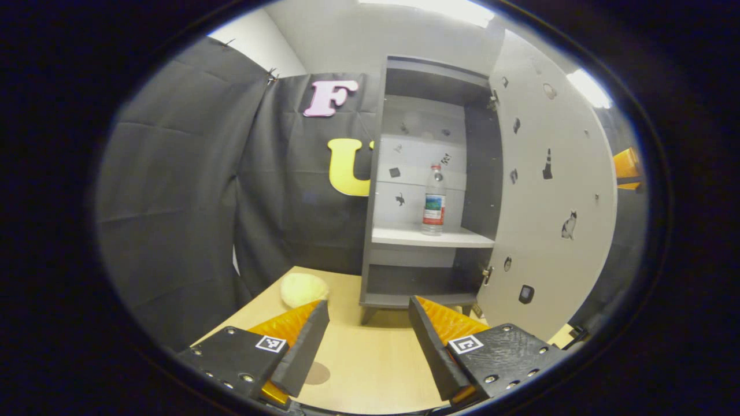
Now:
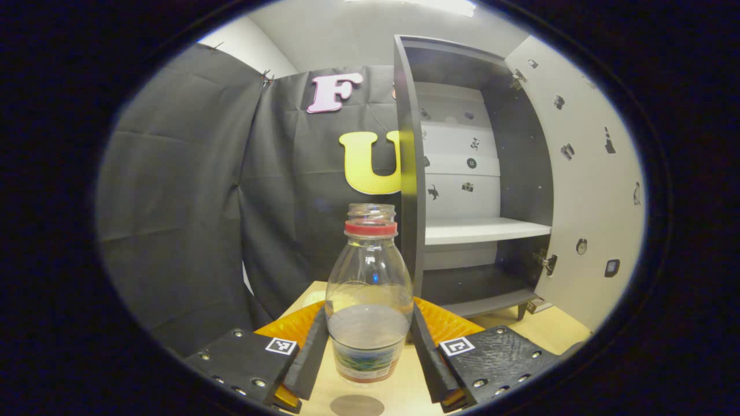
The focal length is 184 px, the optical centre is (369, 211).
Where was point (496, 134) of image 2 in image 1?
[469, 151]
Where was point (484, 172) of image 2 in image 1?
[450, 186]
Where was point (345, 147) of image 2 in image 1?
[332, 151]
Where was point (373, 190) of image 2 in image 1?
[352, 192]
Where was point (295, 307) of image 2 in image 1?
[274, 288]
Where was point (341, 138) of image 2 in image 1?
[329, 143]
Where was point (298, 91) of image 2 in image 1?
[298, 93]
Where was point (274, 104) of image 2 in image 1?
[275, 104]
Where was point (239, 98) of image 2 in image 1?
[244, 96]
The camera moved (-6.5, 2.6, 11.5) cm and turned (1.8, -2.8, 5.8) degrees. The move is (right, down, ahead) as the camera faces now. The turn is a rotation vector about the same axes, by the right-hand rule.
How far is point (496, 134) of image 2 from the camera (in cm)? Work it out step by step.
Same point in image 1: (469, 151)
Lens distortion: too large to triangulate
Depth ≈ 50.8 cm
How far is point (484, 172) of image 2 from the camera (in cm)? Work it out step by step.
Same point in image 1: (450, 186)
Lens distortion: too large to triangulate
Depth ≈ 54.7 cm
